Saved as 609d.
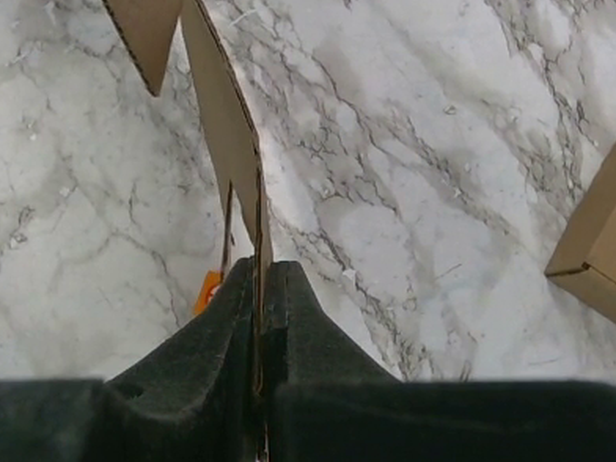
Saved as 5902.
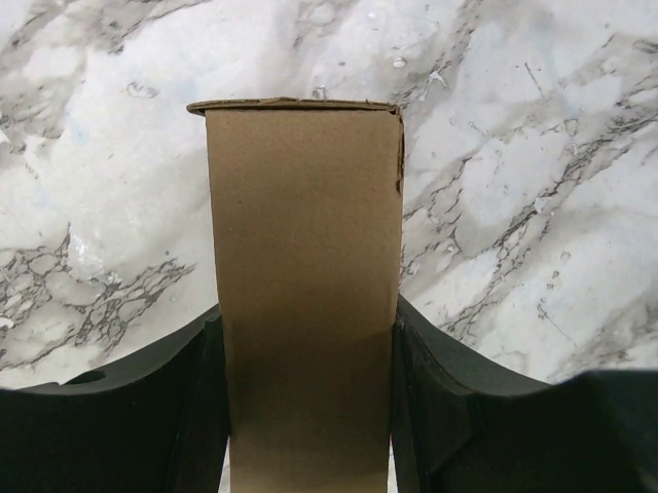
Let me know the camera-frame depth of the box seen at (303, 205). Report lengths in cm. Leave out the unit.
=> 10.0
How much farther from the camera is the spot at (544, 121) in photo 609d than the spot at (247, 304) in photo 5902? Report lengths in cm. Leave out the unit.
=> 32.0
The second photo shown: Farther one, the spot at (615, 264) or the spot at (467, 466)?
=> spot at (615, 264)
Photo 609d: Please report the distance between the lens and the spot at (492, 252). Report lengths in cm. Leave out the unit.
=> 41.5
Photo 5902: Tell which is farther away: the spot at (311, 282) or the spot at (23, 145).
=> spot at (23, 145)
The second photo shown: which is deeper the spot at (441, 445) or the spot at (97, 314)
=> spot at (97, 314)
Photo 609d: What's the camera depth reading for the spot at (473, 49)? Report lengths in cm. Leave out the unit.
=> 43.5
